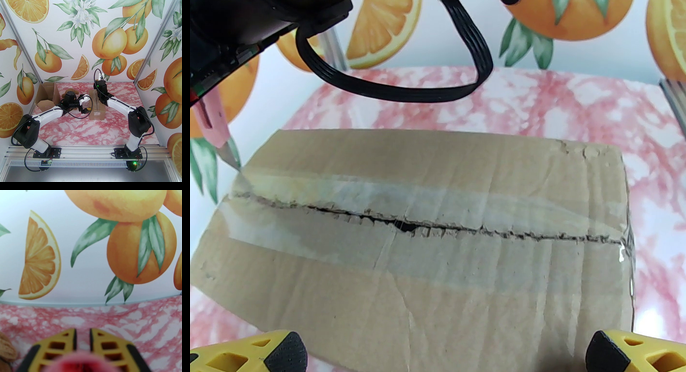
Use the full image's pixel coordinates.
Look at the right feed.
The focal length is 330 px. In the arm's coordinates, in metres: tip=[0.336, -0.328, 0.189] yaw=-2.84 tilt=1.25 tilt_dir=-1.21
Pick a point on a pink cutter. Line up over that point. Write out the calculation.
Pink cutter: at (216, 125)
Spot straight below the gripper: (440, 362)
Gap right in the image ~ -0.119 m
Gap up in the image ~ 0.105 m
Image right, in the arm's axes = (cos(yaw), sin(yaw)) = (cos(-2.84), sin(-2.84)) = (-0.955, -0.297)
Image up, in the arm's axes = (-sin(yaw), cos(yaw)) = (0.297, -0.955)
Move = gap right * image right + gap up * image up = -0.119 * (-0.955, -0.297) + 0.105 * (0.297, -0.955) = (0.145, -0.065) m
Target = tip + move = (0.336, -0.328) + (0.145, -0.065) = (0.481, -0.393) m
Distance to move = sqrt(0.145**2 + (-0.065)**2) = 0.159 m
Lined up before moving (within 0.02 m)? 0.159 >= 0.02, so no
